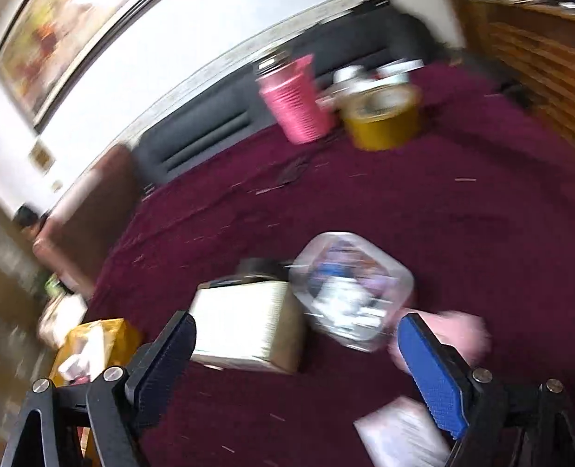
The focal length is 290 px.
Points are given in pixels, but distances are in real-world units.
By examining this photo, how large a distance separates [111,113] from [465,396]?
7.116 ft

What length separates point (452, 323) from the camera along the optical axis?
165 mm

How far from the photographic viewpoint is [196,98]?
1438 mm

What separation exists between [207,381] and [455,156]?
0.385 metres

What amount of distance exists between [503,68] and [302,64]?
0.941m

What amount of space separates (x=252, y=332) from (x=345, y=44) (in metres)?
1.400

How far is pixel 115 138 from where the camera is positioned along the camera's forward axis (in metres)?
1.708

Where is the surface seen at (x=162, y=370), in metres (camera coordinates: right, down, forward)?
(-0.041, 0.044, 0.078)

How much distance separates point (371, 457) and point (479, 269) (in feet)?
0.572

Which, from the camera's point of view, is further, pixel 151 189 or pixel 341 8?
pixel 151 189

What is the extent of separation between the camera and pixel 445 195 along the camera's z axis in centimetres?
27.3

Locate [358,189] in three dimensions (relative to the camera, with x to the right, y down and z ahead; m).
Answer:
(0.090, -0.056, 0.352)

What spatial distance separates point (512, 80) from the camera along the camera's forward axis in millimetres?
680

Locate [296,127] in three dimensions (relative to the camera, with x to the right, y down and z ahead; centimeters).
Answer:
(1.4, -18.3, 46.9)

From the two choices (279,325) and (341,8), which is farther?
(341,8)

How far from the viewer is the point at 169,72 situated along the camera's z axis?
143.2 centimetres

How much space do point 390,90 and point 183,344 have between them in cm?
43.8

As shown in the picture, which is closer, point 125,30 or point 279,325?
point 279,325

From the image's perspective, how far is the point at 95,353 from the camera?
34.3cm

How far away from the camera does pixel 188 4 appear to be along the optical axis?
114.8 centimetres

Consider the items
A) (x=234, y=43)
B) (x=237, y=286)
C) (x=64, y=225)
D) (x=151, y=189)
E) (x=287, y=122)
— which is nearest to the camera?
(x=237, y=286)

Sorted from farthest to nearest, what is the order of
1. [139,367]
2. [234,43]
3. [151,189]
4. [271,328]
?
[151,189], [234,43], [271,328], [139,367]

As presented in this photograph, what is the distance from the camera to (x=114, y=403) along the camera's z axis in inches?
2.17
